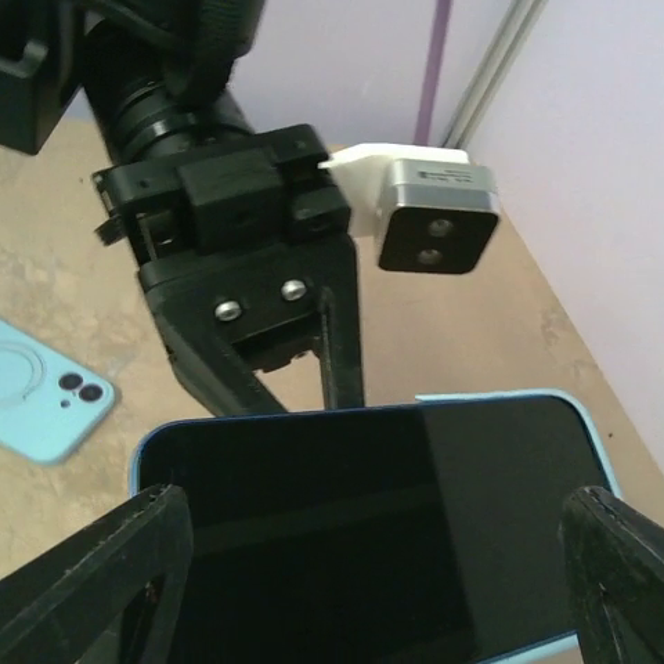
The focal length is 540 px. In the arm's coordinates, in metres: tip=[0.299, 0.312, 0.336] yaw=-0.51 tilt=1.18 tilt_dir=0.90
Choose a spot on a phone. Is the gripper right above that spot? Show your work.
Phone: at (371, 526)
Where the gripper would land: (310, 582)
Gap right in the image ≈ 0.015 m
Gap up in the image ≈ 0.015 m
Image right, in the arm's axes = (cos(yaw), sin(yaw)) = (cos(-0.51), sin(-0.51)) = (0.873, -0.488)
Image up, in the arm's axes = (-sin(yaw), cos(yaw)) = (0.488, 0.873)
Move = gap right × image right + gap up × image up = 0.015 × (0.873, -0.488) + 0.015 × (0.488, 0.873) = (0.020, 0.006) m
Goal = tip + move = (0.299, 0.312) + (0.020, 0.006) = (0.319, 0.318) m
Distance to move = √(0.020² + 0.006²) = 0.021 m
Lined up (within 0.02 m)? 0.021 ≥ 0.02, so no
